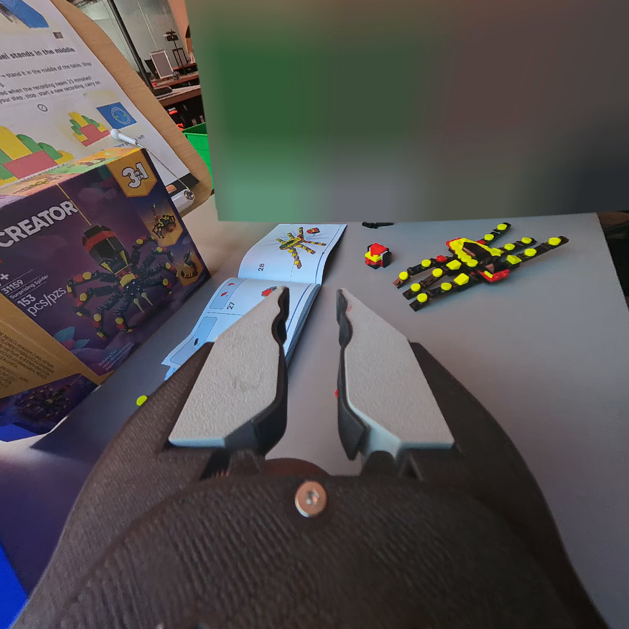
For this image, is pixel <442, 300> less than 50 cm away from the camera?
Yes

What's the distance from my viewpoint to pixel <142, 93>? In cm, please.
Around 32.5 cm

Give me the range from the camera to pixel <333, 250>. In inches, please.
Around 12.8 in

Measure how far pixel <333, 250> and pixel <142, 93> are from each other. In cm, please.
Around 30.5 cm

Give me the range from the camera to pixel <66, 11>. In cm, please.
Around 28.0 cm

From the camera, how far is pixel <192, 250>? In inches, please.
Around 11.4 in

